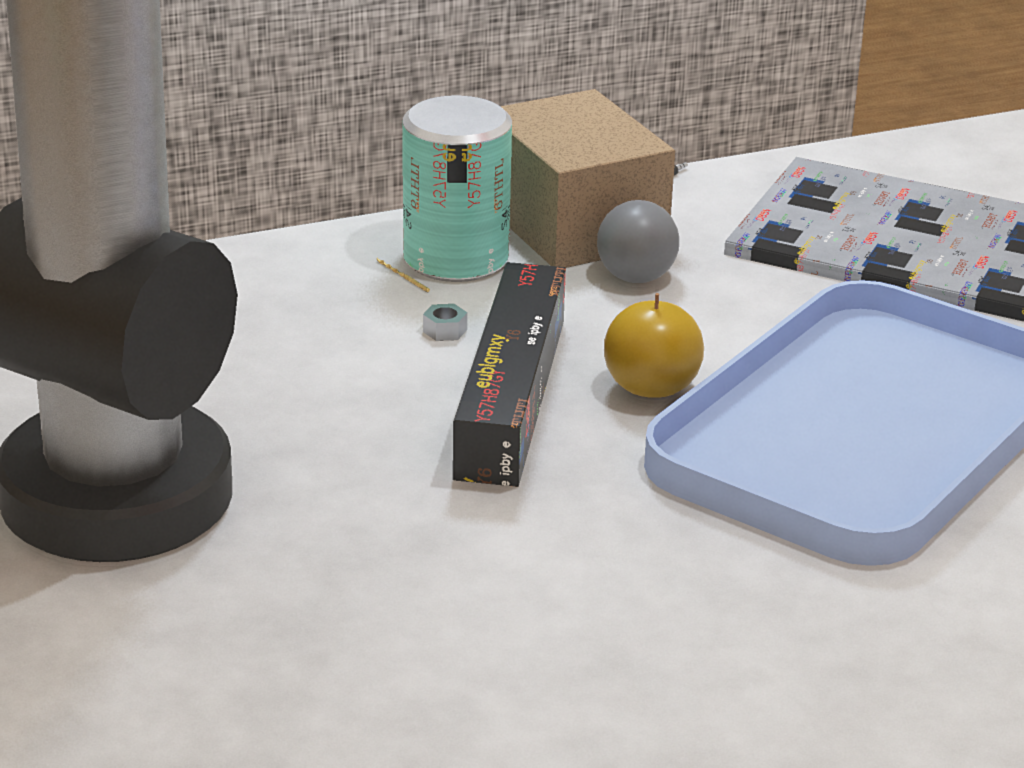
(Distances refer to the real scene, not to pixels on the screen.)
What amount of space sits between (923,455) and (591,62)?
0.771 metres

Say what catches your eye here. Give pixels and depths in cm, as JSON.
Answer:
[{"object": "ball", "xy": [638, 241], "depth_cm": 153.7}]

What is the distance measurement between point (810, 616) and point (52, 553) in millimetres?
422

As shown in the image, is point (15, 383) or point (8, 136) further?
point (8, 136)

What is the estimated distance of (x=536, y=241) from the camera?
160.3cm

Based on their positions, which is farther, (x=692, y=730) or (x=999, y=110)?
(x=999, y=110)

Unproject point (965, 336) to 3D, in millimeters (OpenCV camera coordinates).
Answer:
(300, -31, 1509)

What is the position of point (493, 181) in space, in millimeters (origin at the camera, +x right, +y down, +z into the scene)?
(-12, -136, 1536)

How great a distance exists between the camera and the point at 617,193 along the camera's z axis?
1.579 m

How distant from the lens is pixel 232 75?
6.318 feet

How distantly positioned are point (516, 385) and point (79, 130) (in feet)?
1.072

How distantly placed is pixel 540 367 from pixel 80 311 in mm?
317

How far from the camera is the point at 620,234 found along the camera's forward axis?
154.0 cm

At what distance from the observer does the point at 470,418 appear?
1334 millimetres

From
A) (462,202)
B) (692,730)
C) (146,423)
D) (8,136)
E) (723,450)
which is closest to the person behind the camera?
(692,730)

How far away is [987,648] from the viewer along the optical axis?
4.016 ft

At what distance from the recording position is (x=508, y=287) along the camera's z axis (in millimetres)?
1474

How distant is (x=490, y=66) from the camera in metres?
2.018
